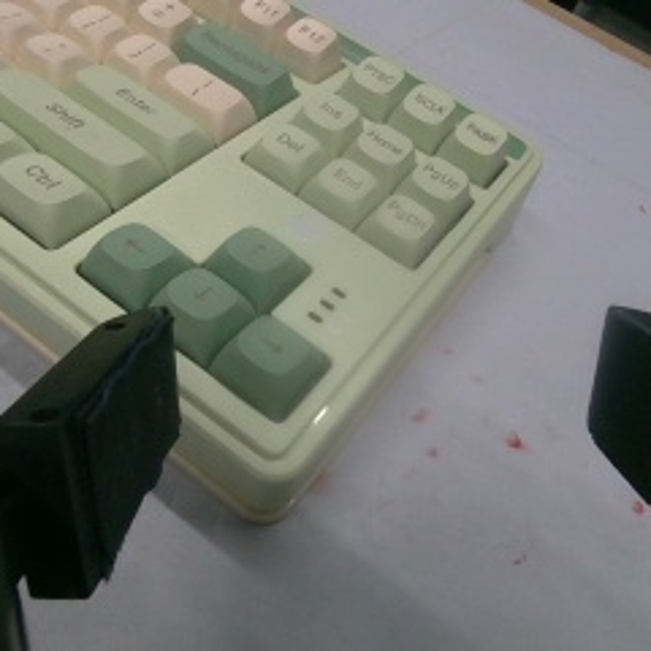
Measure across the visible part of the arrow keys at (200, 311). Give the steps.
Physical size ≈ 1.7 cm
Endpoints: (171, 282), (227, 338)
Apparent size = √((227 − 171)² + (338 − 282)²) = 79 px
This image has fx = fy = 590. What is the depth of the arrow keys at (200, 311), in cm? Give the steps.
Distance = focal length × physical size ÷ apparent size = 590 × 1.7 ÷ 79 = 12.7 cm
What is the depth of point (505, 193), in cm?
18.2
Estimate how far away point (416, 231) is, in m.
0.154
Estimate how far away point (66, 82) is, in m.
0.161
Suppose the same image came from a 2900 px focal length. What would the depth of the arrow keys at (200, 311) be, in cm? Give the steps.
Distance = focal length × physical size ÷ apparent size = 2900 × 1.7 ÷ 79 = 62.4 cm
